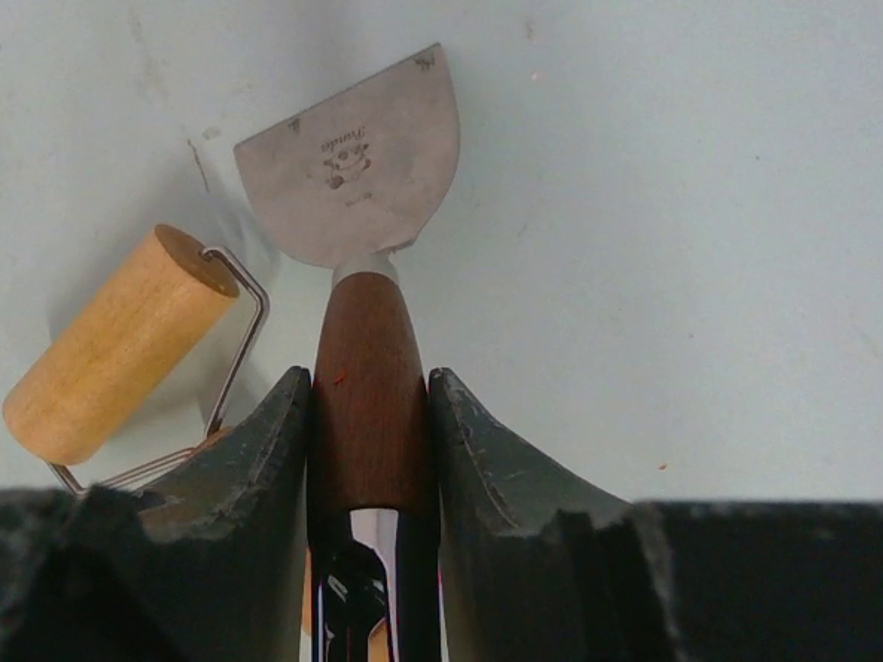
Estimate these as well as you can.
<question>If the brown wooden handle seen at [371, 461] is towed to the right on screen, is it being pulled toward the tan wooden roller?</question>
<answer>no</answer>
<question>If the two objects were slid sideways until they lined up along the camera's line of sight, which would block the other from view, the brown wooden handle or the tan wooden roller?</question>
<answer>the brown wooden handle</answer>
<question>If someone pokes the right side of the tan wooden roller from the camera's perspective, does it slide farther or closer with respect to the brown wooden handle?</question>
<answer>farther</answer>
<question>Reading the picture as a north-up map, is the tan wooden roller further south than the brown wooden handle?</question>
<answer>no</answer>
